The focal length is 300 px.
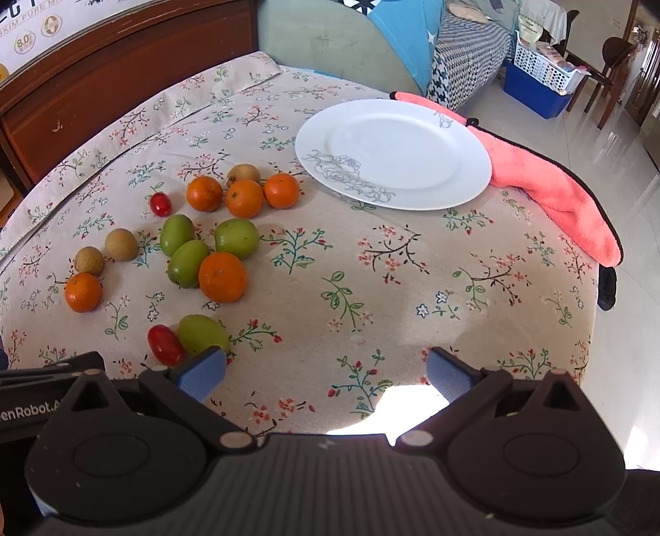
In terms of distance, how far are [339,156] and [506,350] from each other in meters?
0.238

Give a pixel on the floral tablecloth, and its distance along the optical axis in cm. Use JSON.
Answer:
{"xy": [413, 280], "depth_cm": 22.4}

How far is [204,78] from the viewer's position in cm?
37.3

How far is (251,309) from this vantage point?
206mm

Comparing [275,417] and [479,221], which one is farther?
[479,221]

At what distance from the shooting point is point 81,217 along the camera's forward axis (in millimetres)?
256

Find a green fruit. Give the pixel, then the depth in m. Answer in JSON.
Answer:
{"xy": [202, 333], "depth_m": 0.174}

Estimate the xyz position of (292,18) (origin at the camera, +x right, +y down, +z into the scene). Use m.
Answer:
(-0.057, -0.450, 0.391)

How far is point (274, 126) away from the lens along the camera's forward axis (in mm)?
339

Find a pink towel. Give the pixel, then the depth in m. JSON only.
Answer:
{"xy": [557, 194], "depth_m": 0.262}

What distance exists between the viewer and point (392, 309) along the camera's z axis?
21.1cm

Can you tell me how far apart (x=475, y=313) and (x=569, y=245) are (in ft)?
0.575

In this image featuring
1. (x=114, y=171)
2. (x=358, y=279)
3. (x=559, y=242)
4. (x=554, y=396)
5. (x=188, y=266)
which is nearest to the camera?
(x=554, y=396)

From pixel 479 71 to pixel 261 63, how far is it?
31.70 inches

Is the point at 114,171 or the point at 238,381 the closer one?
the point at 238,381

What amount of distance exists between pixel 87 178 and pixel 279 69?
14.15 inches

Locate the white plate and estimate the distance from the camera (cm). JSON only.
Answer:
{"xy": [466, 182], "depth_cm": 26.6}

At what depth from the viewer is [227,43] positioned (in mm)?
394

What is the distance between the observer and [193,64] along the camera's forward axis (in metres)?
0.369

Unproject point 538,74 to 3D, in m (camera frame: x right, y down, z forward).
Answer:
(1.152, -1.094, 1.076)

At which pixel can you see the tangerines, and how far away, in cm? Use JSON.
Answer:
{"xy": [223, 277], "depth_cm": 19.1}

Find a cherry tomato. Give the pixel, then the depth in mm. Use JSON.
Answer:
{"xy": [166, 344], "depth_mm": 173}

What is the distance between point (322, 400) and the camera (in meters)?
0.177
